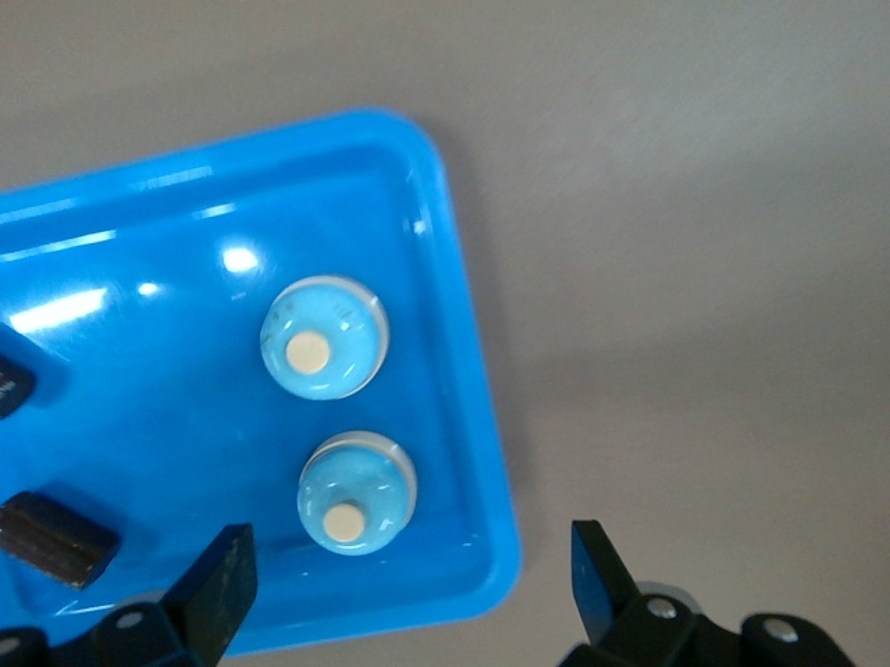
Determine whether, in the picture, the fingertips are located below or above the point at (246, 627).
above
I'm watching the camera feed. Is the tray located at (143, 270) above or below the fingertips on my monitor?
above
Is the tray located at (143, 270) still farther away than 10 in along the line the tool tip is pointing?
no
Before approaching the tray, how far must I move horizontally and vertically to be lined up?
left: 5.9 in / up: 3.2 in
